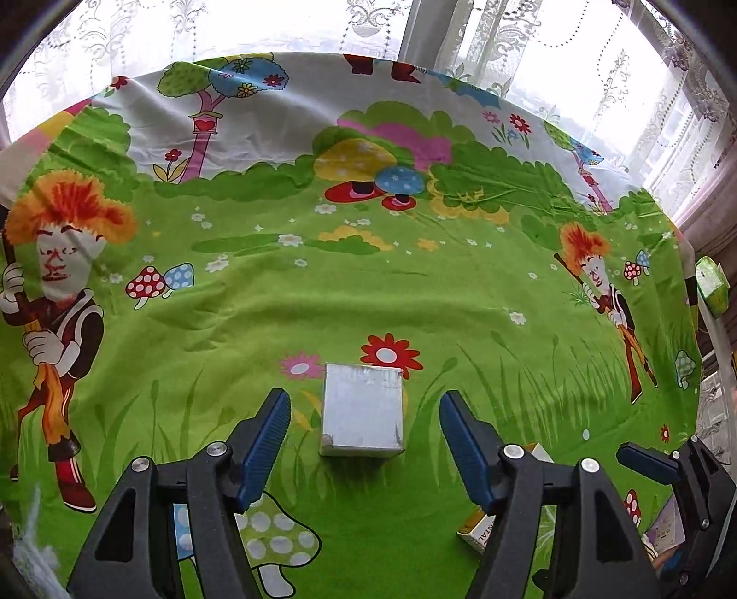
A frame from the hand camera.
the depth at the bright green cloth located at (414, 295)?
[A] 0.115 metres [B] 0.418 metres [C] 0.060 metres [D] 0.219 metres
[D]
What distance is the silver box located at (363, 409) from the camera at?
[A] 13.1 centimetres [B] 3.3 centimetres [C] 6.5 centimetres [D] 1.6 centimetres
[A]
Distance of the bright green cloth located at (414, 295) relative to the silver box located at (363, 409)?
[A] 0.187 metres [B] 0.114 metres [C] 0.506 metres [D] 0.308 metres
[B]
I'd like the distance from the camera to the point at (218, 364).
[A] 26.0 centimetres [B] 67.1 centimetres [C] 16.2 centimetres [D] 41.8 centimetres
[C]
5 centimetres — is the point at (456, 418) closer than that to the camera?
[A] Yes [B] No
[B]
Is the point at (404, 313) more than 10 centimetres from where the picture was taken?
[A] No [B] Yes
[B]
